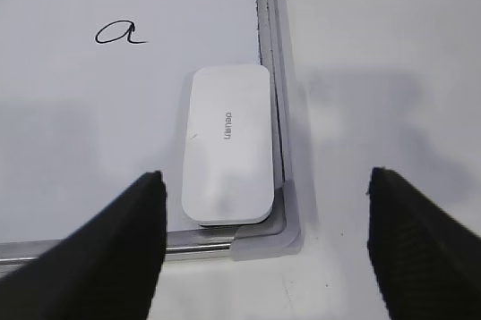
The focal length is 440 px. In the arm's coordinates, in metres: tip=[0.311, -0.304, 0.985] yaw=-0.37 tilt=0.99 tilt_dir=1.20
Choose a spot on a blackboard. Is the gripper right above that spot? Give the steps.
Blackboard: at (89, 140)
Spot straight below the gripper: (262, 305)
Error right in the image ≈ -0.136 m
Error up in the image ≈ 0.123 m
Image right, in the arm's axes = (cos(yaw), sin(yaw)) = (cos(-0.37), sin(-0.37)) = (0.932, -0.362)
Image up, in the arm's axes = (-sin(yaw), cos(yaw)) = (0.362, 0.932)
Move = error right × image right + error up × image up = -0.136 × (0.932, -0.362) + 0.123 × (0.362, 0.932) = (-0.082, 0.164) m
Target = tip + move = (0.311, -0.304) + (-0.082, 0.164) = (0.229, -0.140) m
Length of the move = √((-0.082)² + 0.164²) = 0.183 m
Lined up (within 0.02 m)? 0.183 ≥ 0.02, so no
